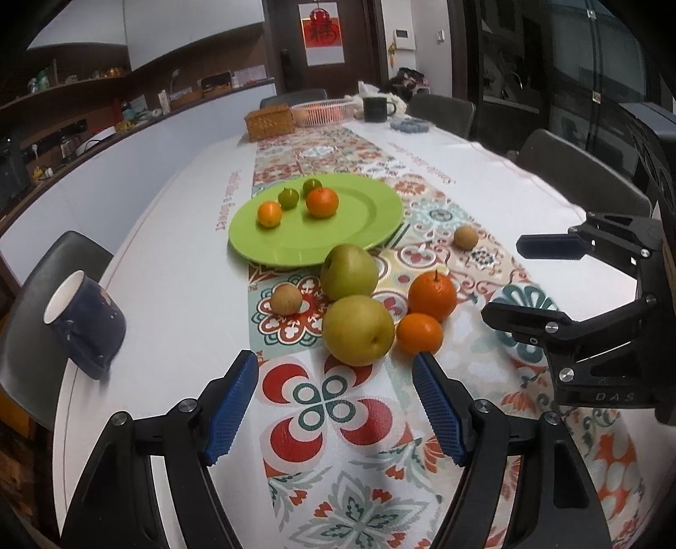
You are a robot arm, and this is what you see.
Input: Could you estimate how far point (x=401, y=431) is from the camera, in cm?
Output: The depth is 14.8 cm.
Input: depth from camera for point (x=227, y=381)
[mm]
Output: The depth is 93 mm.
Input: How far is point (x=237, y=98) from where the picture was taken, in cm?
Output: Looks like 137.6 cm.
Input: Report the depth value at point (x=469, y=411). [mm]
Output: The depth is 73 mm.
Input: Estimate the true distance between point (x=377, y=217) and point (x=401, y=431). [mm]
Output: Best guess: 230 mm.
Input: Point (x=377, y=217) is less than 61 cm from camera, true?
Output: Yep
